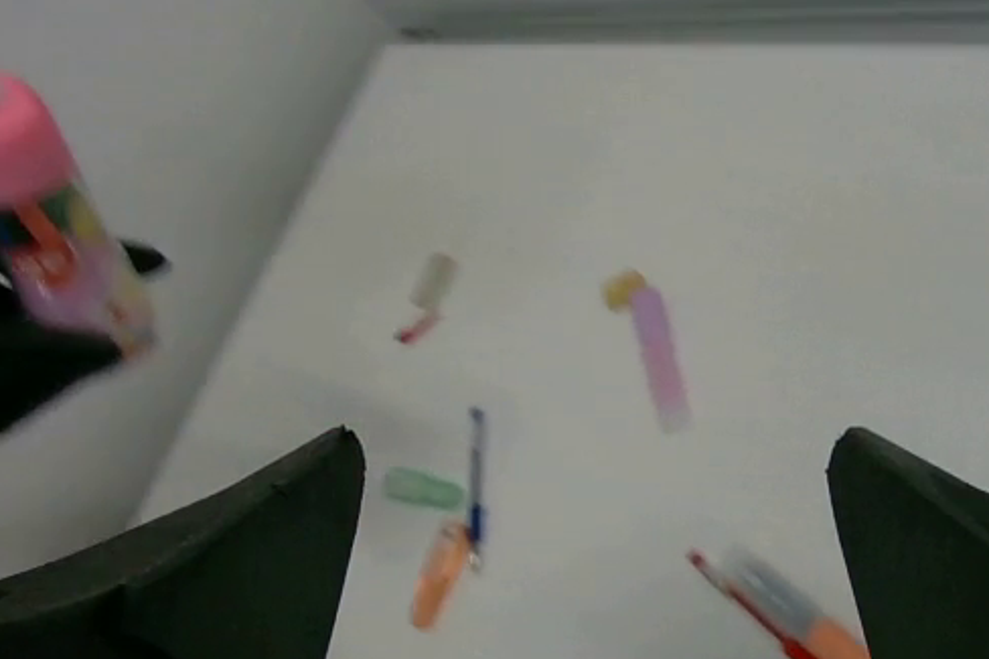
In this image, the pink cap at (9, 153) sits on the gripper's left.
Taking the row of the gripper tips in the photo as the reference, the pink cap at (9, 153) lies above it.
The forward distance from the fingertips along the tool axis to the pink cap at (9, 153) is 16.4 cm.
